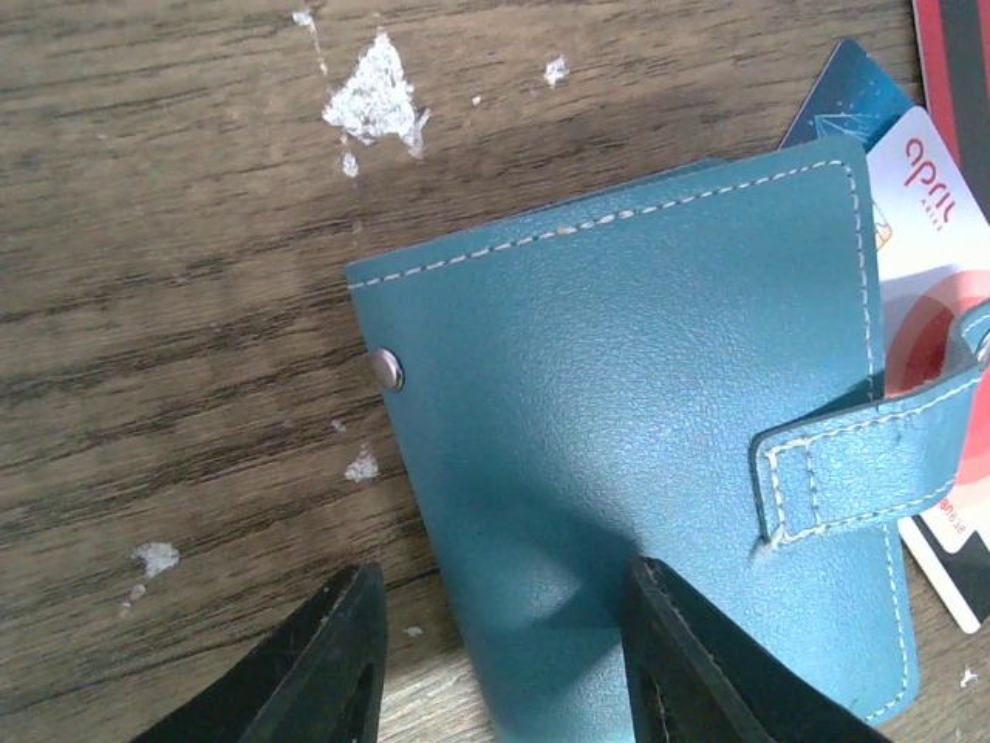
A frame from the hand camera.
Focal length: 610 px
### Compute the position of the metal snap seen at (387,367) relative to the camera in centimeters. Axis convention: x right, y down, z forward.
(-1.6, -0.1, 8.6)

